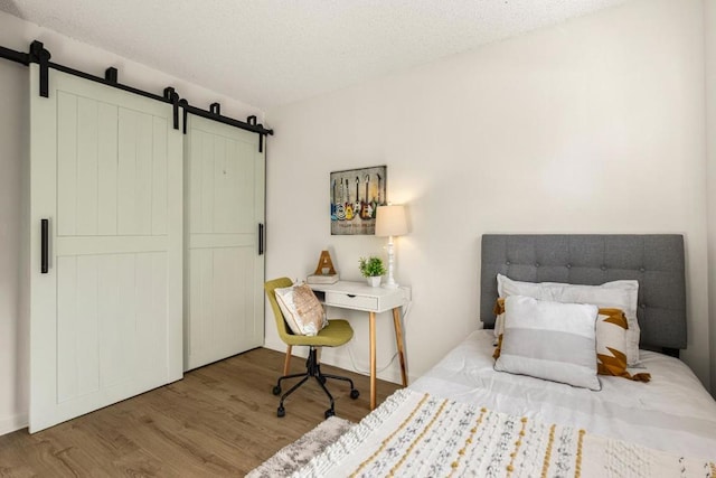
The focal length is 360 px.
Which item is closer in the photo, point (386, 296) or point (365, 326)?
point (386, 296)

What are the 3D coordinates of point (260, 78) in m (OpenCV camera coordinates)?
(-0.83, -1.36, 3.04)

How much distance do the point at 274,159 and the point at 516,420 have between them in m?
3.19

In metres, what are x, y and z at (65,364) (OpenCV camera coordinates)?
(-1.87, 0.80, 2.29)

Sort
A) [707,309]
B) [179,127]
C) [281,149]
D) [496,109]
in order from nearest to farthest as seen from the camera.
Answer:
[707,309], [496,109], [179,127], [281,149]

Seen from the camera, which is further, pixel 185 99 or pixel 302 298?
pixel 185 99

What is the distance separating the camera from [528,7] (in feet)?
6.81

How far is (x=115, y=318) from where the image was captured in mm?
2539

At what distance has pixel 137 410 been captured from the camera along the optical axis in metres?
2.42

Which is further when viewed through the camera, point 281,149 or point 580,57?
point 281,149

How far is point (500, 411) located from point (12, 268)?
2.82 m

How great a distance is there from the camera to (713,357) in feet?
6.01

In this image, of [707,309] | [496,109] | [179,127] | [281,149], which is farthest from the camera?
[281,149]

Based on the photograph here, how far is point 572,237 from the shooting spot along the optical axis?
6.93 feet

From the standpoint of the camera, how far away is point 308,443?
6.57 ft

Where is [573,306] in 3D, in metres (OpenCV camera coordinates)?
(1.00, 0.31, 1.65)

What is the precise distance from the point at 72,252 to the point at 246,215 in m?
1.49

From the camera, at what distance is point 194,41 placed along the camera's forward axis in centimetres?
245

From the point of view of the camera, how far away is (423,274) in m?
2.75

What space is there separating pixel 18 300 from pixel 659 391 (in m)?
3.42

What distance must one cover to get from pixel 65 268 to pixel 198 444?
4.60 feet

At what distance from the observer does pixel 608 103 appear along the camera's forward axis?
2078 mm

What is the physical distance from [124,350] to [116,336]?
0.42ft
